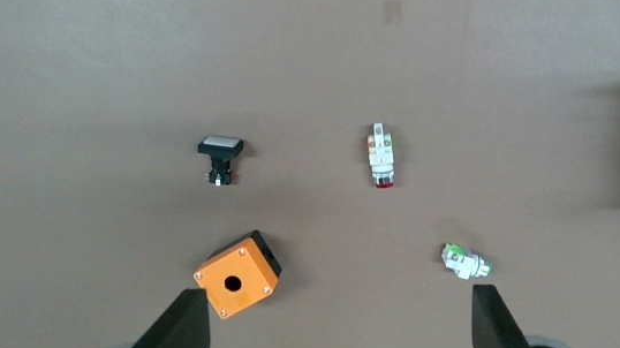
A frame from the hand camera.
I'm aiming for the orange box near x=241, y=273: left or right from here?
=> left
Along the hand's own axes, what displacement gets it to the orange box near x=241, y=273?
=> left: 15.2 cm / down: 15.2 cm / forward: 37.8 cm
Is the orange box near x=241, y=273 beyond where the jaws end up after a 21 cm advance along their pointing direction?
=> yes
